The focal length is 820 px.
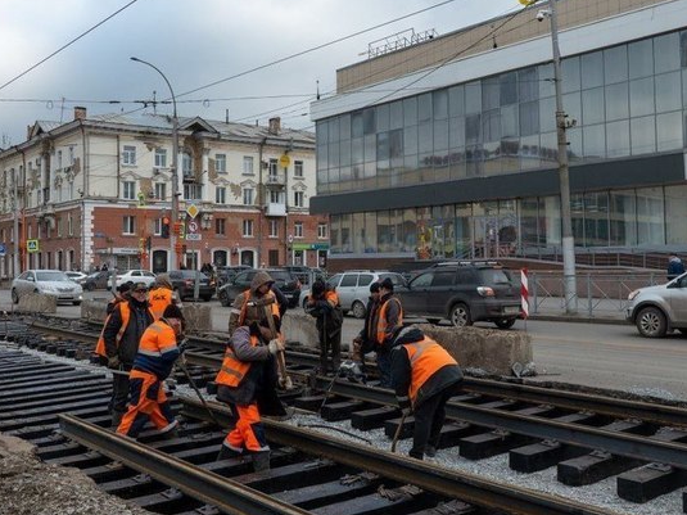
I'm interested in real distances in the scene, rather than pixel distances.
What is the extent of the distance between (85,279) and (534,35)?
3104 centimetres

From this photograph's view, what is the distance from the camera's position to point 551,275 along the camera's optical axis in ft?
81.3

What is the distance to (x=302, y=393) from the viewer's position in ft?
34.5

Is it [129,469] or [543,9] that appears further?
[543,9]

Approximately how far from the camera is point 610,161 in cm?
3256

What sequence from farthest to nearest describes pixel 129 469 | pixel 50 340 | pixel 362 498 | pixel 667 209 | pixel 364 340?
pixel 667 209
pixel 50 340
pixel 364 340
pixel 129 469
pixel 362 498

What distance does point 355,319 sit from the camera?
84.4 feet

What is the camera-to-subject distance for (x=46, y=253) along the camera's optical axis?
7390 centimetres

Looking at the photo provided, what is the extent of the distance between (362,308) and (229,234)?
48.5 meters

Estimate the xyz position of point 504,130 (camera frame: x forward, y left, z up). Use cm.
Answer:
(3714, -735, 582)

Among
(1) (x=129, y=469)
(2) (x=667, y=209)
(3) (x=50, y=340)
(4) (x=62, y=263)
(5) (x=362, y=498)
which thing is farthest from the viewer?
(4) (x=62, y=263)

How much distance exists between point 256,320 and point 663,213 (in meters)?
27.4

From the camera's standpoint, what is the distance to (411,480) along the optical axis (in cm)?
611

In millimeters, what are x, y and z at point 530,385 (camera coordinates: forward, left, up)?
(10574, -2424, -1659)

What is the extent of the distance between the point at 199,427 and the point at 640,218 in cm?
2722

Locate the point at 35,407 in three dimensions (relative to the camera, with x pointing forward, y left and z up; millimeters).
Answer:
(10105, 3664, -1784)

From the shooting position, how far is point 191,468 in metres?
6.40

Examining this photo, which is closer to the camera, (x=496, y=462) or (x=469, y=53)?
(x=496, y=462)

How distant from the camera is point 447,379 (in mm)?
6954

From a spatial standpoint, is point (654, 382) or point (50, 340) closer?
point (654, 382)

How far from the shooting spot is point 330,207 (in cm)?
4711

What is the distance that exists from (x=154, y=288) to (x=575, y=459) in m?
5.06

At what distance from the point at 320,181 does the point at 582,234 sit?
1851cm
